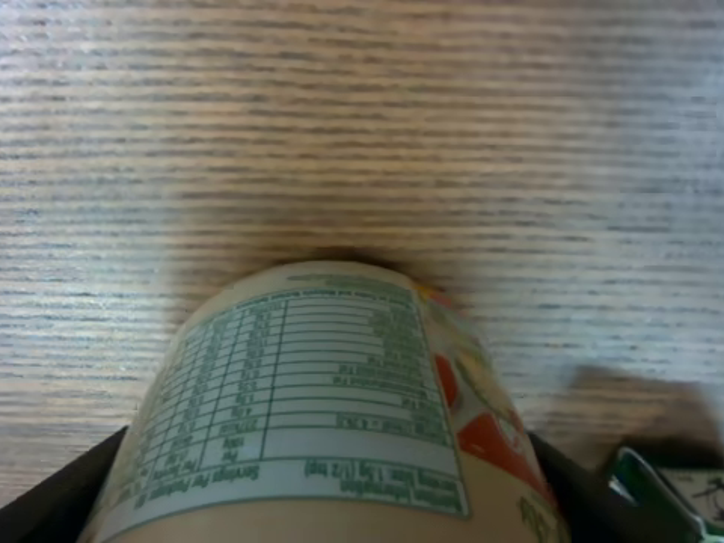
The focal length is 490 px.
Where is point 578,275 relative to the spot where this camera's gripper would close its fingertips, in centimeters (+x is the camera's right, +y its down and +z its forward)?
(4.8, -3.4, 0.0)

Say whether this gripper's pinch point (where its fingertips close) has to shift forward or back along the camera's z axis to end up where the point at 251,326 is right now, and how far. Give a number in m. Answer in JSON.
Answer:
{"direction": "back", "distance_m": 0.018}

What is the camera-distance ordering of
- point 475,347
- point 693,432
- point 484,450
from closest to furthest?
point 484,450 → point 475,347 → point 693,432

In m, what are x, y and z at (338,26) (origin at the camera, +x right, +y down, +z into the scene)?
(-0.004, -0.037, 0.072)

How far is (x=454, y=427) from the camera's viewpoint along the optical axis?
6.5 centimetres

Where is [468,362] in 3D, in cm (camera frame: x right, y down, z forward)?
(1.7, 1.4, 7.9)

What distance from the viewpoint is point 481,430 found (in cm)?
6.8

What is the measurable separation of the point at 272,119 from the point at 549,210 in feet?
0.165

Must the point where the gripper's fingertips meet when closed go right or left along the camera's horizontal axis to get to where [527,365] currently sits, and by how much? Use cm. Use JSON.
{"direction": "right", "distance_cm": 4.2}

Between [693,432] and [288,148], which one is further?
[693,432]

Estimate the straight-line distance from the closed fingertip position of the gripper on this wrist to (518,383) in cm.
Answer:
4.4

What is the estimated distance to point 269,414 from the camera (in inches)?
2.44

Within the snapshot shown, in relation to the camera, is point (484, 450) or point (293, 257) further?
point (293, 257)

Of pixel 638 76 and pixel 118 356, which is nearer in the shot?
pixel 638 76

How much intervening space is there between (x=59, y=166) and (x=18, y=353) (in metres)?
0.046

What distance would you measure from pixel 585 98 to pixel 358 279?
4.6 centimetres

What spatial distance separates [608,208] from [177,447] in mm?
80

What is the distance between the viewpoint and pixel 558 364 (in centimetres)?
10.5

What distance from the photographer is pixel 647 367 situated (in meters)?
0.107

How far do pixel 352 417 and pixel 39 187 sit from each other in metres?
0.068

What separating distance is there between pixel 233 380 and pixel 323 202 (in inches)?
1.36

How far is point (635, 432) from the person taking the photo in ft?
0.380

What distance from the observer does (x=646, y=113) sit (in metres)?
0.081

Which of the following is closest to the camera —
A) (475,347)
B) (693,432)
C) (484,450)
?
(484,450)

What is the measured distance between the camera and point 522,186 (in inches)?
3.39

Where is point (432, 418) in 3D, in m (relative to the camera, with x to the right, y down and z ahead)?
(0.009, 0.019, 0.065)

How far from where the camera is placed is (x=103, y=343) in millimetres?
99
